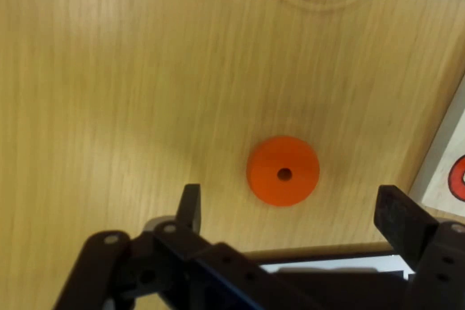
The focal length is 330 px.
### The orange disc width? Give it in m. Round it.
0.04 m

